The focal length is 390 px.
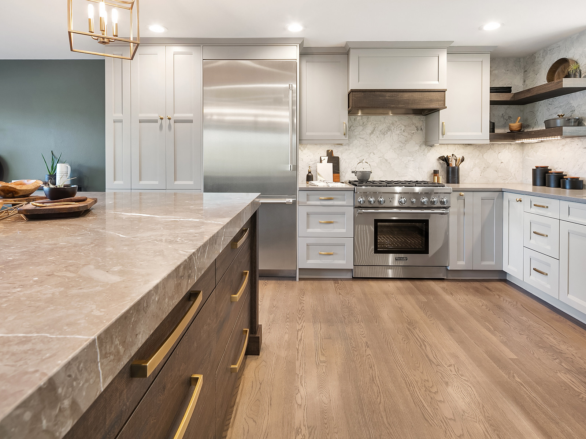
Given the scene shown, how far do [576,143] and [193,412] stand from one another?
4030 millimetres

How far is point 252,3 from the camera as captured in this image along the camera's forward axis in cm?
290

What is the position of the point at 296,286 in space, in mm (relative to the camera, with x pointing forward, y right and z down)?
(3611, 26, 619)

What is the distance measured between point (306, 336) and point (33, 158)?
13.0ft

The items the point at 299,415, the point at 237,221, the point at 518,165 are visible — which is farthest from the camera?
the point at 518,165

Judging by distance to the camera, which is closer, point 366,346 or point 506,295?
point 366,346

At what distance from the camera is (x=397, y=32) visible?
139 inches

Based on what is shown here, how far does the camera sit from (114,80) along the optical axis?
3719 mm

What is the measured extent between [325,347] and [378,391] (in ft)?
1.65

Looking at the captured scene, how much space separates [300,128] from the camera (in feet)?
13.1

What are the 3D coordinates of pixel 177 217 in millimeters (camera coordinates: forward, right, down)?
(1283, -384, -7)

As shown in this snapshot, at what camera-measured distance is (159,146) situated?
3774 mm

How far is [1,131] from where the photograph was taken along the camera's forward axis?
443 centimetres

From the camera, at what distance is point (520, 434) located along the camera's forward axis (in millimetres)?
1557

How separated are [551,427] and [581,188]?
2518 mm

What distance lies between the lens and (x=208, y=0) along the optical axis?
285 cm

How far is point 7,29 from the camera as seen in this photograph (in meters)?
3.43

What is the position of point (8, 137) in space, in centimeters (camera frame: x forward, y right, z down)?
(444, -330, -95)

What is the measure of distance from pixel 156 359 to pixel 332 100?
3.72m

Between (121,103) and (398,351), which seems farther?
(121,103)

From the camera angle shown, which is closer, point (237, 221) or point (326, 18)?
point (237, 221)

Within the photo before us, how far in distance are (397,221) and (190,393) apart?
10.4 ft

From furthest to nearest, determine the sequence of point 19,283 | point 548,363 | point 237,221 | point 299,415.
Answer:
point 548,363, point 299,415, point 237,221, point 19,283
